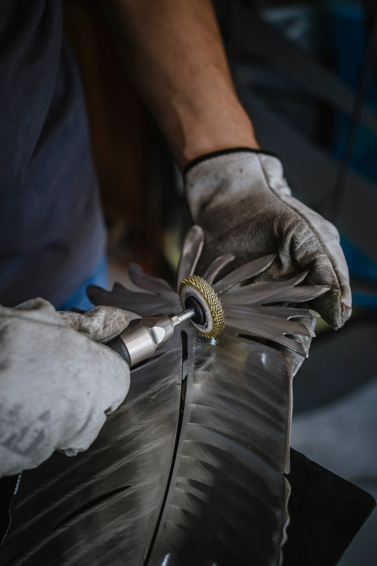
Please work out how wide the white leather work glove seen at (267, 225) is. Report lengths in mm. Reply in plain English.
Measured across, the white leather work glove seen at (267, 225) comes to 111 mm.
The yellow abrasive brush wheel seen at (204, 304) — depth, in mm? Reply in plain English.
In this image, the depth of the yellow abrasive brush wheel seen at (204, 304) is roughly 391 mm.
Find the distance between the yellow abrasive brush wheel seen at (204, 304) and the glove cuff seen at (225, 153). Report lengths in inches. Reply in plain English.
Measured in 3D, the distance from the yellow abrasive brush wheel seen at (204, 304) to the glove cuff seen at (225, 153) is 7.4 in.
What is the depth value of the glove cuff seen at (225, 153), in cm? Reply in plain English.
The glove cuff seen at (225, 153) has a depth from the camera of 50.4 cm.
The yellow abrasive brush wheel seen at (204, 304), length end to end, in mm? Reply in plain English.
The longest side of the yellow abrasive brush wheel seen at (204, 304) is approximately 51 mm.
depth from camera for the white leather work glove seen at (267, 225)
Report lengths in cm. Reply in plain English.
Measured from the camera, the white leather work glove seen at (267, 225) is 45.6 cm away.
